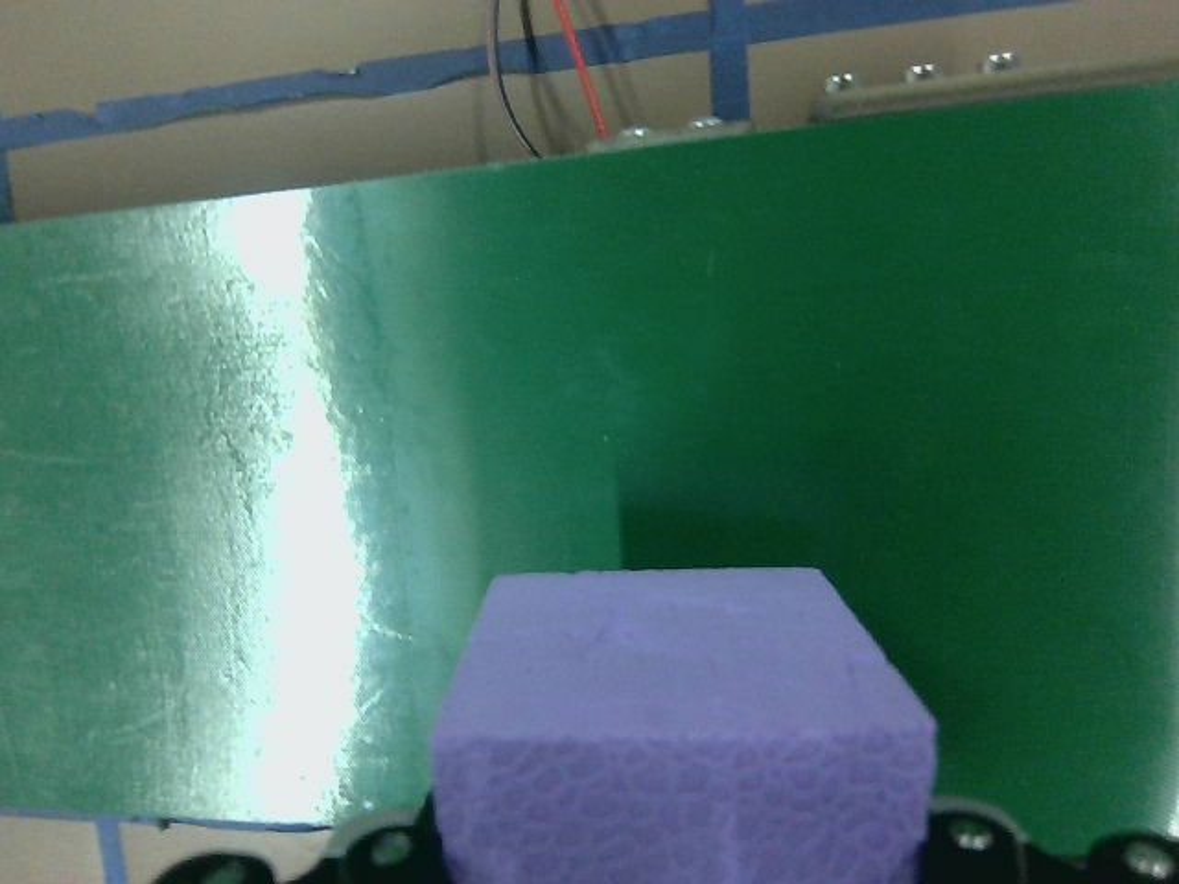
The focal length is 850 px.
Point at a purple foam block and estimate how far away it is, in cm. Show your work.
Location: (649, 726)
Endpoints: (437, 726), (933, 726)
Span in pixels = 933 - 437 = 496 px
Physical span: about 6.4 cm
Depth = focal length * physical span / span in pixels = 850 * 6.4 / 496 = 11.0 cm
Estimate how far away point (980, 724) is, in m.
0.178
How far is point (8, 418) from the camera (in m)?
0.214
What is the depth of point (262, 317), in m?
0.196
